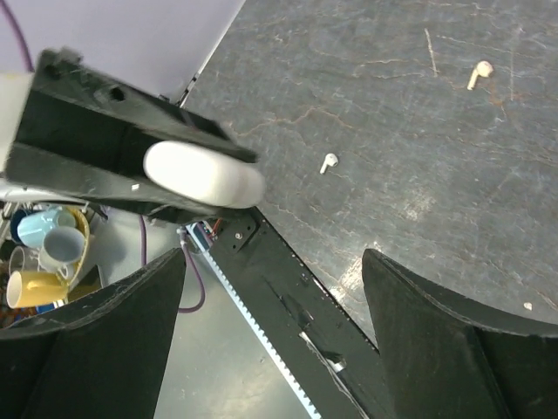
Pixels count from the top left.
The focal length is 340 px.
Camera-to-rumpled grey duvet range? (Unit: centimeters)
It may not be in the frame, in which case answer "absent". absent
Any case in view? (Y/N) Y.
